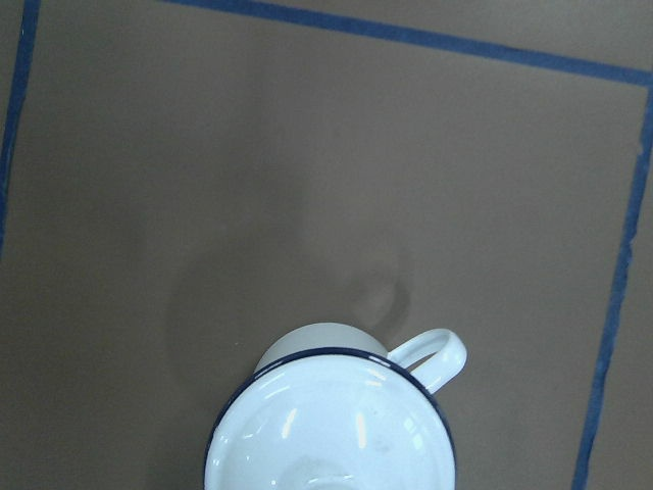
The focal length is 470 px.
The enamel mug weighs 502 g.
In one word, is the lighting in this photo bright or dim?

Dim

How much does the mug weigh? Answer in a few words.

502 g

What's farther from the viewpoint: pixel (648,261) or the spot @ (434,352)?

pixel (648,261)

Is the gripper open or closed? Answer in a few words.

Can't tell, no gripper visible

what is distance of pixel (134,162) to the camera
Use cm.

29.8

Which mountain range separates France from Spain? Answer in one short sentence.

The Pyrenees separate France from Spain.

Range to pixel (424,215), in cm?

30.3

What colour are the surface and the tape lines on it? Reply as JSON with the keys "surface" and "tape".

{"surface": "greyish brown", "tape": "blue"}

